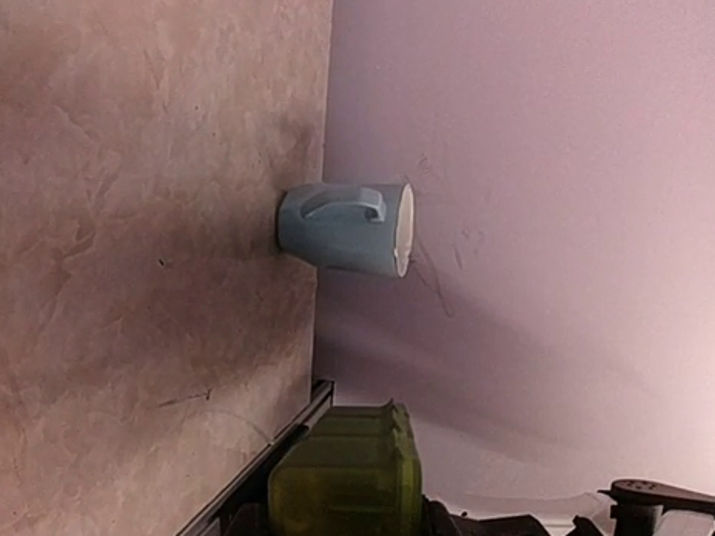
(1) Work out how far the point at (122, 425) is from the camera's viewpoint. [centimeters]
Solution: 28.4cm.
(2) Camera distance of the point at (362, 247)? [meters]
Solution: 0.447m.
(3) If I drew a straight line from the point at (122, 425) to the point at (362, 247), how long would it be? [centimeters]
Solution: 24.0cm.
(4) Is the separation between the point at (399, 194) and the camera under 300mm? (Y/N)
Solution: N.
